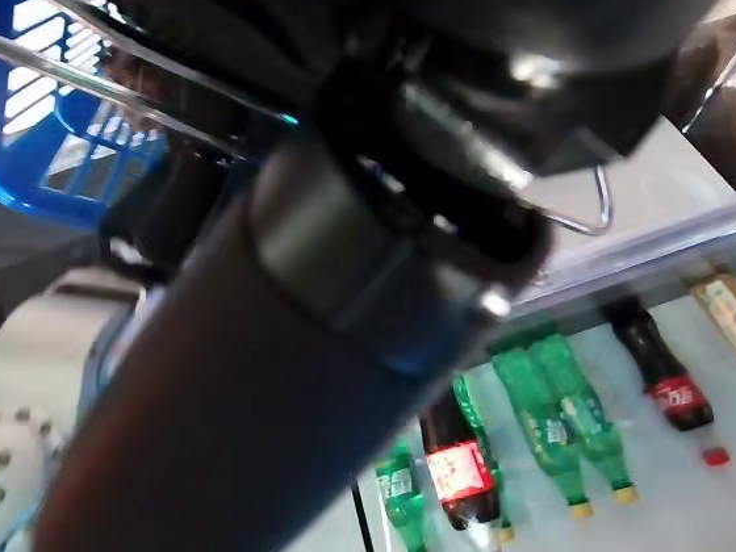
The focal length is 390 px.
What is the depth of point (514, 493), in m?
0.533
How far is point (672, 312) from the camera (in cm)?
58.8
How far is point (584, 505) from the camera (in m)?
0.500
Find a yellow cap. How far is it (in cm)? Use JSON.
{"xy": [628, 492], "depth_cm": 49.0}
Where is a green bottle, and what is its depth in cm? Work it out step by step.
Position in the image: (598, 439)
Opposite edges: (573, 427), (603, 411)
Apparent size = sqrt((603 - 573)^2 + (427 - 411)^2) = 34 px
True size: about 4.5 cm
Distance = focal length * true size / apparent size = 390 * 4.5 / 34 = 51.6 cm
